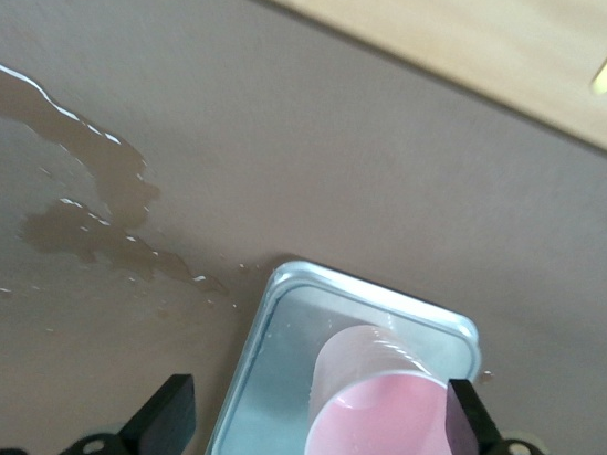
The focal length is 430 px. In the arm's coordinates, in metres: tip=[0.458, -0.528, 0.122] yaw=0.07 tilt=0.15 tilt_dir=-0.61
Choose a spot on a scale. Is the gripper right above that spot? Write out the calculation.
Scale: at (262, 350)
Where the gripper would land: (313, 317)
Offset right in the picture ≈ -0.030 m
Offset up in the picture ≈ -0.019 m
Picture right, in the arm's axes = (cos(yaw), sin(yaw)) = (cos(0.07), sin(0.07)) = (0.998, 0.070)
Picture up, in the arm's axes = (-sin(yaw), cos(yaw)) = (-0.070, 0.998)
Move = offset right · picture right + offset up · picture up = -0.030 · (0.998, 0.070) + (-0.019) · (-0.070, 0.998) = (-0.029, -0.021) m
New position = tip + move = (0.458, -0.528) + (-0.029, -0.021) = (0.429, -0.549) m
Distance to move = √((-0.029)² + (-0.021)²) = 0.036 m
Lined up (within 0.02 m)? 0.036 ≥ 0.02, so no
